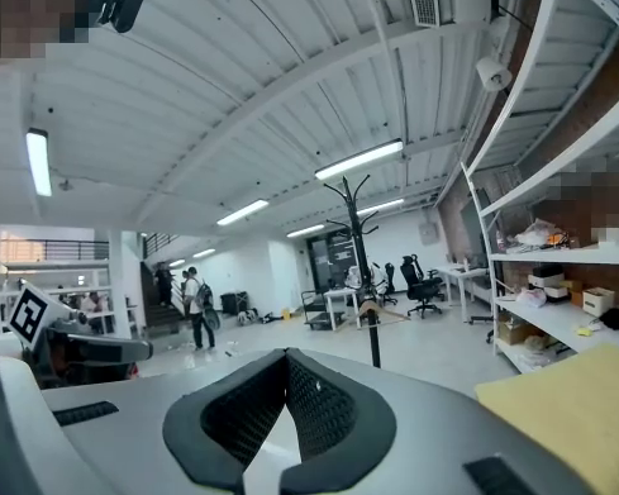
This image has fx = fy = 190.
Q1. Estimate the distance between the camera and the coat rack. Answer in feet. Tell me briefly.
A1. Close to 3.8 ft.

